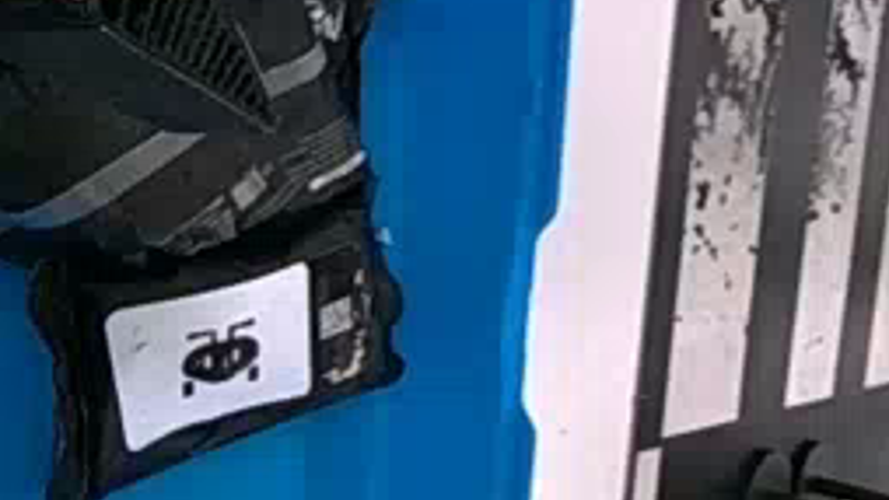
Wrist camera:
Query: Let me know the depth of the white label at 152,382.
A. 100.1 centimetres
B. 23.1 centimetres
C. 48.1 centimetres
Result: B. 23.1 centimetres
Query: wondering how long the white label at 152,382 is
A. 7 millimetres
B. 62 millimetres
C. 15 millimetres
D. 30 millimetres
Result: B. 62 millimetres
